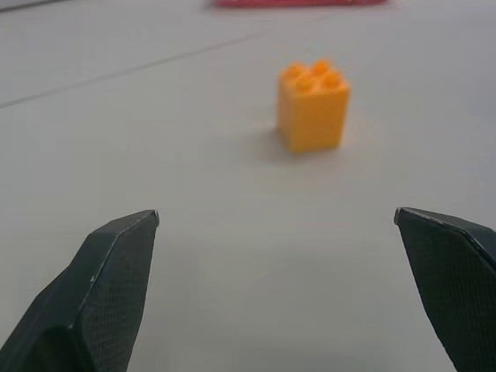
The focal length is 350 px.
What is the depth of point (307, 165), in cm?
17.8
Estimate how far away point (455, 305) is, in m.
0.07
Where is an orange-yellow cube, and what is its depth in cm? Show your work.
Location: (312, 104)
Endpoints: (314, 63), (314, 151)
Apparent span = 151 − 63 = 88 px
Physical span ≈ 4.6 cm
Distance from the camera = focal length × physical span ÷ apparent span = 350 × 4.6 ÷ 88 = 18.3 cm
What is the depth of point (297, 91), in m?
0.17
